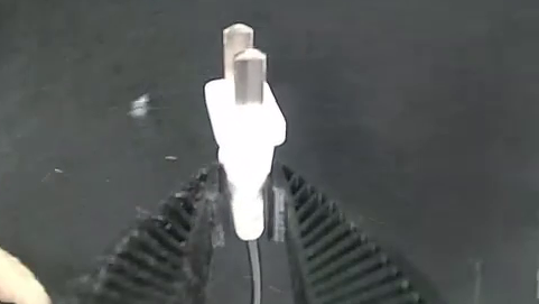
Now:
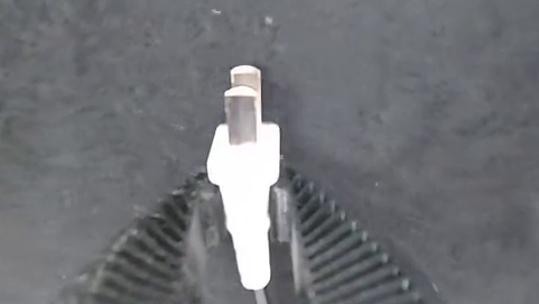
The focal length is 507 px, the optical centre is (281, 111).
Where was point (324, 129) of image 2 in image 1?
[205, 49]
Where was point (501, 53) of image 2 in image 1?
[319, 12]
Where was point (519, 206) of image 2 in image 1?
[329, 119]
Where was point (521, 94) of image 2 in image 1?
[331, 41]
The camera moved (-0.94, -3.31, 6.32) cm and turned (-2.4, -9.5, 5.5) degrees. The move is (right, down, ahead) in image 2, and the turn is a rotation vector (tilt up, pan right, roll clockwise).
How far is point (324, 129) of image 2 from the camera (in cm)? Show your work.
Same point in image 1: (205, 49)
Lens distortion: small
With the camera's turn undone = (205, 49) rotated by (2.4, 9.5, -5.5) degrees = (283, 32)
Disparity in y = 32 - 129 = -97 px
Pixels from centre = 32 - 111 = -79 px
Depth = (focal length * move down - pixels from centre * move ahead) / disparity = (507 * (-3.31) - (-79) * 6.32) / (-97) = (-1678.17 - (-499.28)) / (-97) = -1178.89 / (-97) = 12.2 cm
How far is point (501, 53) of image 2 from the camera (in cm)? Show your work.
Same point in image 1: (319, 12)
Lens distortion: small
With the camera's turn undone = (319, 12) rotated by (2.4, 9.5, -5.5) degrees = (395, -21)
Disparity in x = 395 - 501 = -106 px
Pixels from centre = 395 - 281 = 114 px
Depth = (focal length * move right - pixels from centre * move ahead) / disparity = (507 * (-0.94) - 114 * 6.32) / (-106) = (-476.58 - 720.48) / (-106) = -1197.06 / (-106) = 11.3 cm
